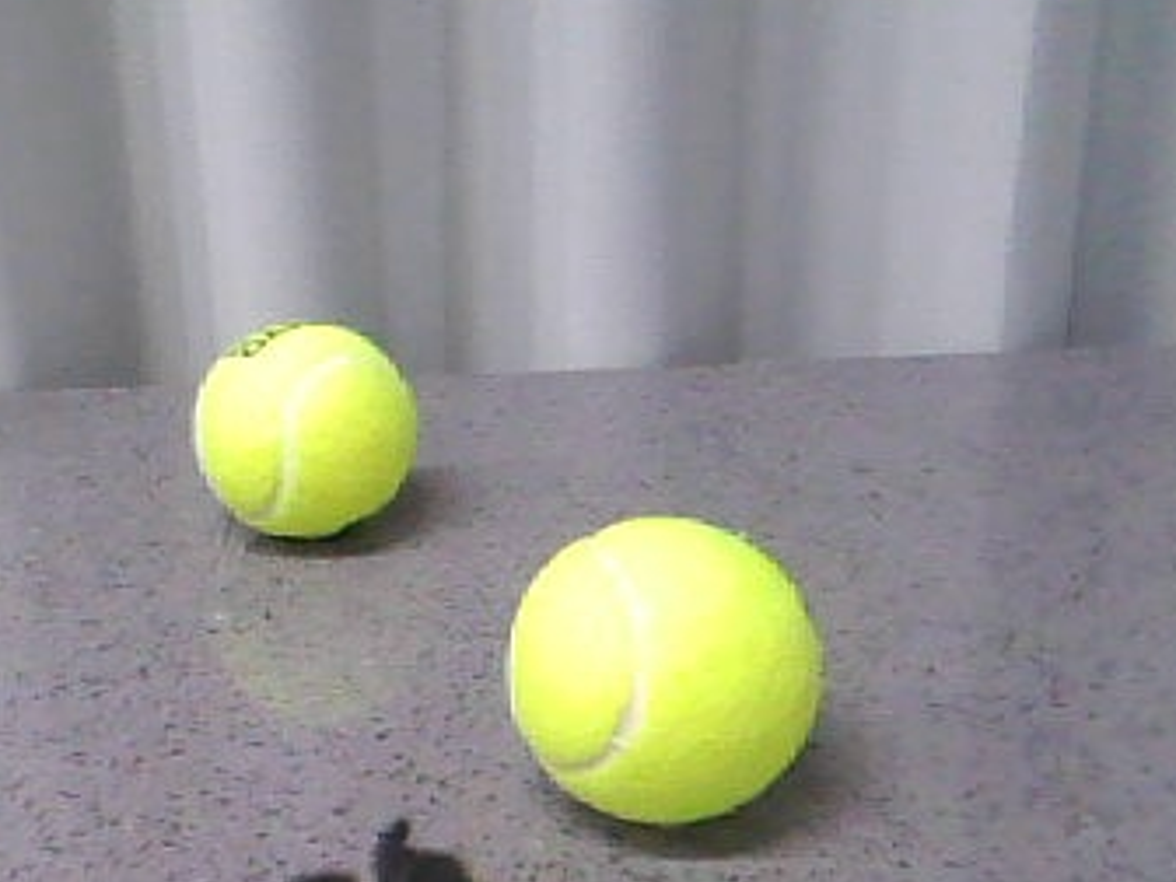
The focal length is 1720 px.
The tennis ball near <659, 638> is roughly 65 millimetres across.
